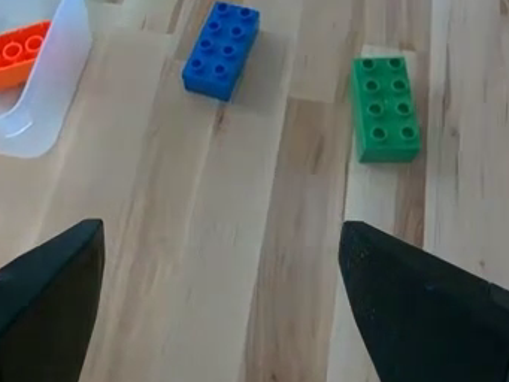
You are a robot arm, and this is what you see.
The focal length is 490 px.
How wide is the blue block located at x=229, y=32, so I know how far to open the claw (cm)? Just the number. 3.4
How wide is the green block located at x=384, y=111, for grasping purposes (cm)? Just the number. 3.4
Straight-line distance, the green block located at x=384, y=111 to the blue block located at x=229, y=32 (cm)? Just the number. 10.9
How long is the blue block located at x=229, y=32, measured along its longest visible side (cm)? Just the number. 6.5
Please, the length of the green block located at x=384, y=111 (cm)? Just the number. 6.4
